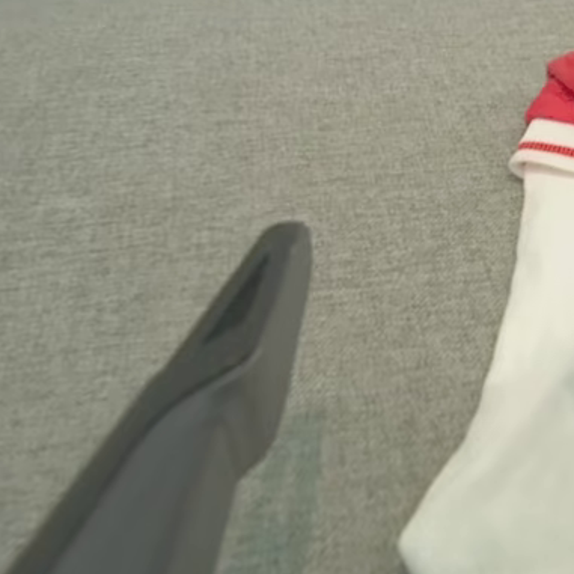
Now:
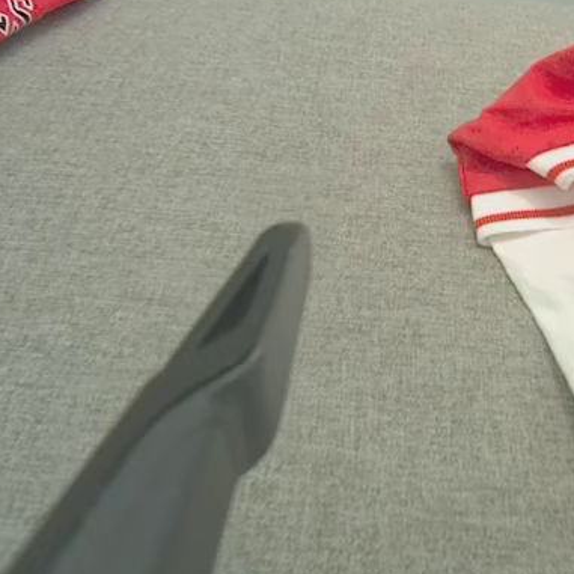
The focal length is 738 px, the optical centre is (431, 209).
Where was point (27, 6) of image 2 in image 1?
out of view
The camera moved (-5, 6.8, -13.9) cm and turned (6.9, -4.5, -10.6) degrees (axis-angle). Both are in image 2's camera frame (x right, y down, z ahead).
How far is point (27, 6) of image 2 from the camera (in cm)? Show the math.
In image 1: out of view, so can't triangulate
Estimated depth ≈ 28.6 cm
